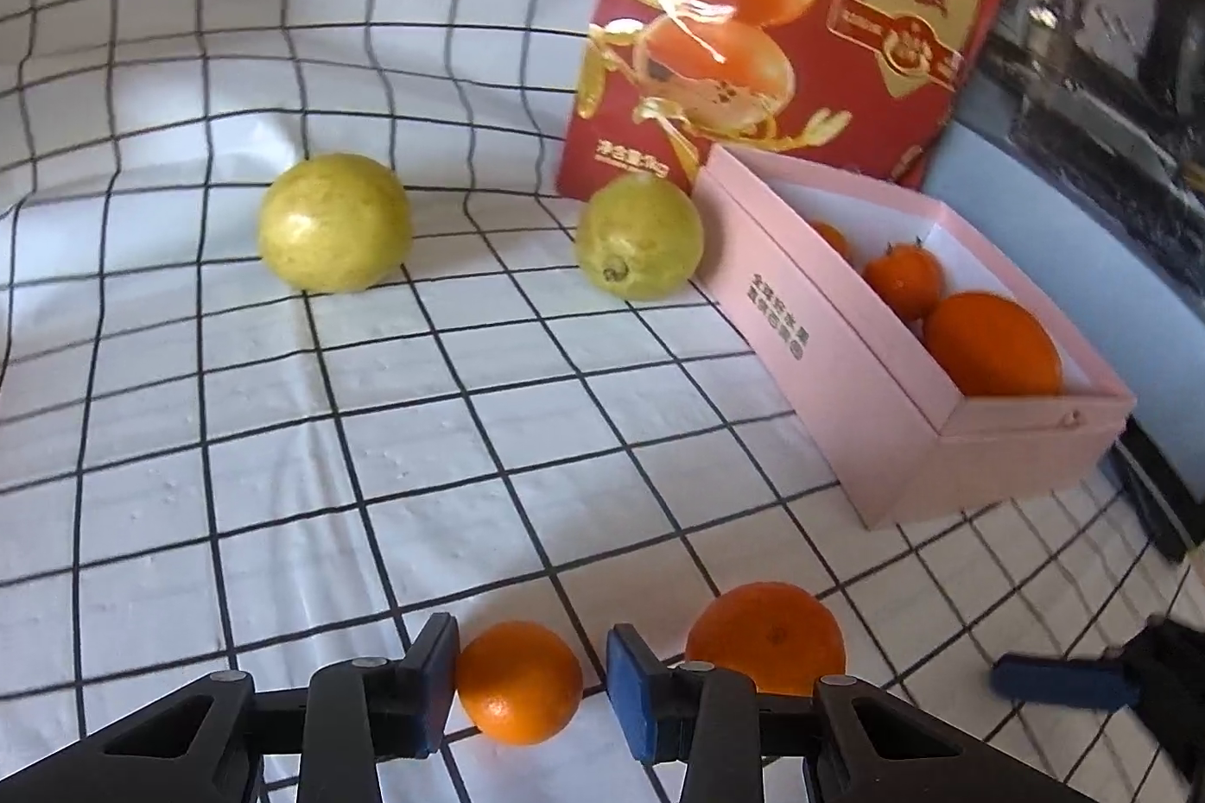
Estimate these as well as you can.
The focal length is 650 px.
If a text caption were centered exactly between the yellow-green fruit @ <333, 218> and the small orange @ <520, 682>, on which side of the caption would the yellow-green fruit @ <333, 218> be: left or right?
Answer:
Left
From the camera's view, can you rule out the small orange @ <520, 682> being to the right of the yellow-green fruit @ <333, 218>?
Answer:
No
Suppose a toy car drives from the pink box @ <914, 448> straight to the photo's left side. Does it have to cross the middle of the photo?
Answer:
Yes
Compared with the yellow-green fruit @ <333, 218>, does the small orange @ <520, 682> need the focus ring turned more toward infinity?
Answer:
No
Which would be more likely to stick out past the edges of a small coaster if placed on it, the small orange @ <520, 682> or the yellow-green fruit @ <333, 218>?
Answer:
The yellow-green fruit
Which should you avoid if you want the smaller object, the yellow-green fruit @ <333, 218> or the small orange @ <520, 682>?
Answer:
The yellow-green fruit
